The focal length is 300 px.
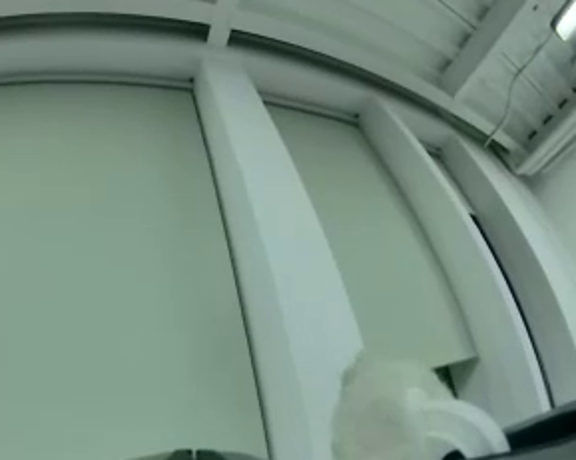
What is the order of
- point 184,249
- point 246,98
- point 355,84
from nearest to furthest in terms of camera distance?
1. point 184,249
2. point 246,98
3. point 355,84

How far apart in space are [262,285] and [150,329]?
29.4 centimetres

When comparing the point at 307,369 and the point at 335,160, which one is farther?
the point at 335,160

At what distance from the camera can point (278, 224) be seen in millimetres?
805

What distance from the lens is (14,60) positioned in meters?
0.964

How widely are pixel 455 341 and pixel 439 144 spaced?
61.25 inches

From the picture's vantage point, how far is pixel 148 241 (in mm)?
784

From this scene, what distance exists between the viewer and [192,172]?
1.035m

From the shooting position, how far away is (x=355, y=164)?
157.1 cm

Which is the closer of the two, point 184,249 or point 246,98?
point 184,249

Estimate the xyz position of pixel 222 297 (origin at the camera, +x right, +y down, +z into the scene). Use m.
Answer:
(-0.172, 0.179, 0.779)

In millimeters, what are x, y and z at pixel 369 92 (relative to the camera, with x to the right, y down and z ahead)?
(490, -800, 1803)

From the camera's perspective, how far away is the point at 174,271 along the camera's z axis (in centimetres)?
76.1

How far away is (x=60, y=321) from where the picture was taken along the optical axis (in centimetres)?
53.7

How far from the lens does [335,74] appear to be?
5.738 ft

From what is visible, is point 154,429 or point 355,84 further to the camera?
point 355,84

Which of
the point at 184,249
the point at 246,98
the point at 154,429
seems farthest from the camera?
the point at 246,98

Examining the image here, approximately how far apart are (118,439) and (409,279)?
115.6cm

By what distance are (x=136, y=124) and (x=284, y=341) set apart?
999 millimetres

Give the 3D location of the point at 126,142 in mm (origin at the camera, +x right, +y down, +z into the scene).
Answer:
(-562, -346, 1003)

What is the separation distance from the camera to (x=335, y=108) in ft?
5.946

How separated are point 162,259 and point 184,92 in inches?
37.94

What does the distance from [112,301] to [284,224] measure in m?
0.485
